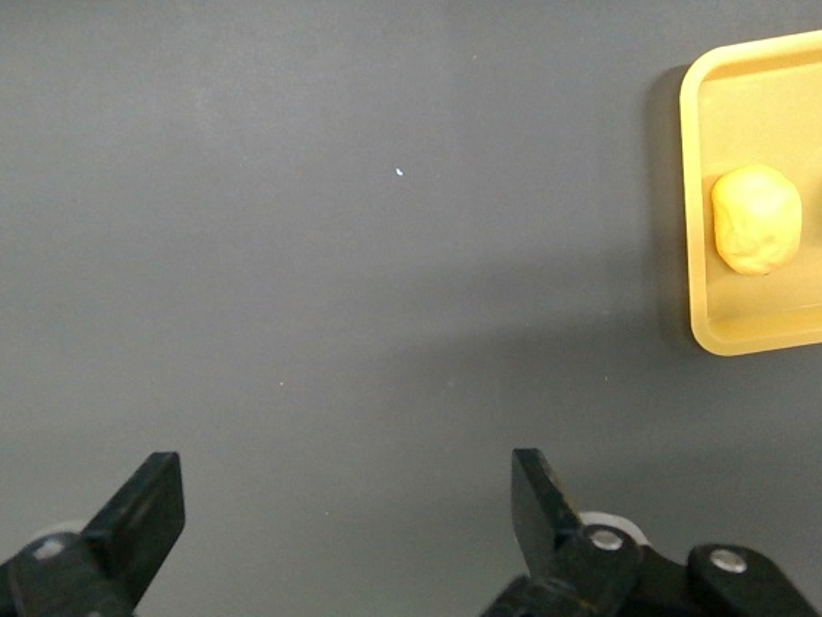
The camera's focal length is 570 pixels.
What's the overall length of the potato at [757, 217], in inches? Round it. Probably 4 inches.
